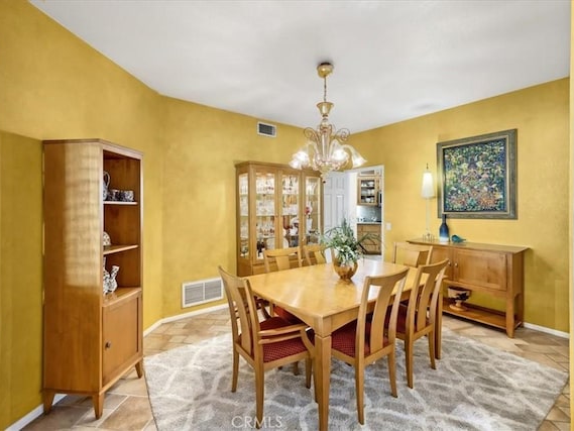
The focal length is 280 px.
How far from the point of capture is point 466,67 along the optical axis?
9.28 feet

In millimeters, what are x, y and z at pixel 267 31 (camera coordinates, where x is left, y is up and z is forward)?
(154, 1437, 2194)

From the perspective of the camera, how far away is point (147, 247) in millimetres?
3191

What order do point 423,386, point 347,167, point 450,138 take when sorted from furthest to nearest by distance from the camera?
1. point 347,167
2. point 450,138
3. point 423,386

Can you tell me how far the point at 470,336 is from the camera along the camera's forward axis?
3.13m

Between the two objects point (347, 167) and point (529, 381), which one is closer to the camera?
point (529, 381)

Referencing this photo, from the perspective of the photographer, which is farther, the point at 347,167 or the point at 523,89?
the point at 347,167

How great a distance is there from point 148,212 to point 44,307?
1.42 metres

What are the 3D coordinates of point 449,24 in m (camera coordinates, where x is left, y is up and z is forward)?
(-1.23, 1.45, 2.17)

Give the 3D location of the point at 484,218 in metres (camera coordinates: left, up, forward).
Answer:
(-2.52, -0.04, 3.65)

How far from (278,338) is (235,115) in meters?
3.26

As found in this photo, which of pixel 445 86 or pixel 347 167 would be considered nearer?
pixel 445 86

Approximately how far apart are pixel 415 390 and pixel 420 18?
2794 mm

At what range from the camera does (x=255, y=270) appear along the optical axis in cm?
395

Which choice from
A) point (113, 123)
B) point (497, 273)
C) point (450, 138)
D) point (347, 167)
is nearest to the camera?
point (113, 123)

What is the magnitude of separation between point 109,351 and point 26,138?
1.59 meters

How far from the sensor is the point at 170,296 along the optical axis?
3.52 meters

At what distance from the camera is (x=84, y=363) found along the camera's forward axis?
190cm

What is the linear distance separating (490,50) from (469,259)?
218 centimetres

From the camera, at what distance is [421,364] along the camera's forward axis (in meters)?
2.54

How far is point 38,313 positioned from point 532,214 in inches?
189

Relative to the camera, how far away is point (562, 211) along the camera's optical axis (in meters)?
3.10

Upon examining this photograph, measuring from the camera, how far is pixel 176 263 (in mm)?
3555
